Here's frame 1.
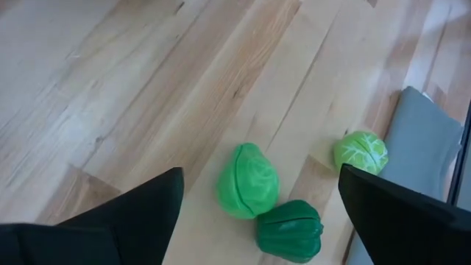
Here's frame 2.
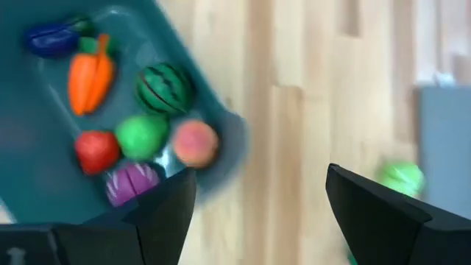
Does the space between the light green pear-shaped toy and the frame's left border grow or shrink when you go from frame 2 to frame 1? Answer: grow
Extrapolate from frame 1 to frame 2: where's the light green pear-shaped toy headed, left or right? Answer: left
